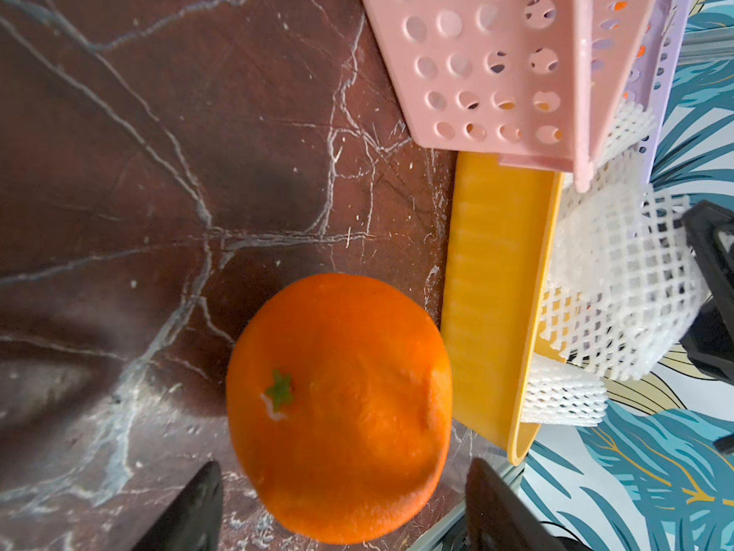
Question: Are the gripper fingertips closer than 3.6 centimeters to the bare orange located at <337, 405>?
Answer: yes

